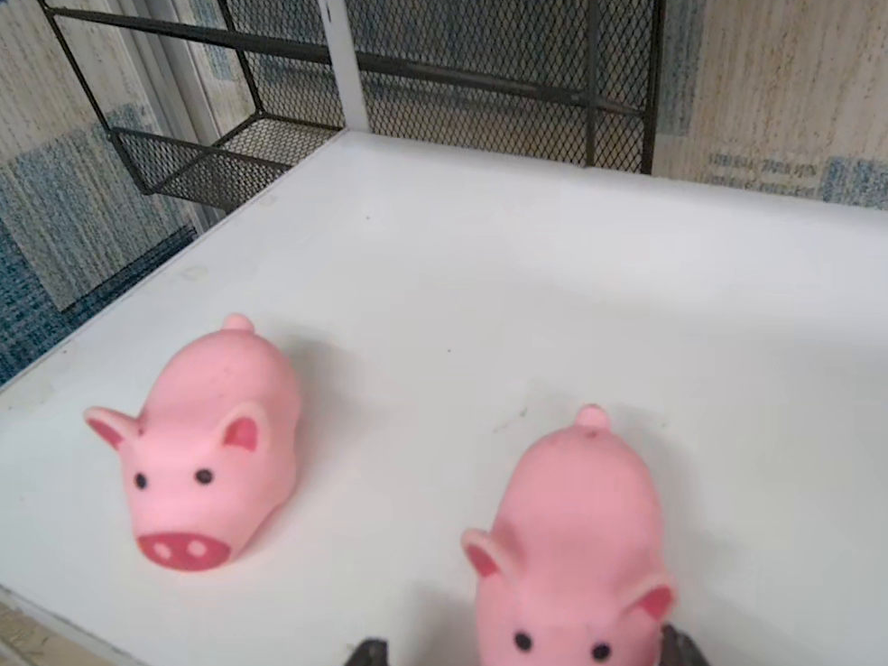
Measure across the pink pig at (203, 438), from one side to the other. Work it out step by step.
Real size ~ 3.5 cm
Edge pixels: (160, 373), (260, 524)
Apparent size = sqrt((260 - 160)**2 + (524 - 373)**2) = 181 px
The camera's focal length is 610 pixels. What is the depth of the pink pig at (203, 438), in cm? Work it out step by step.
Distance = focal length * real size / apparent size = 610 * 3.5 / 181 = 11.8 cm
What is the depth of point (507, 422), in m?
0.145
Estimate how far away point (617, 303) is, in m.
0.175
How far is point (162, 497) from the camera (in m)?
0.111
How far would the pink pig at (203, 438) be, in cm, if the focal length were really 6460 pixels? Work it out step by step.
Distance = focal length * real size / apparent size = 6460 * 3.5 / 181 = 124.9 cm
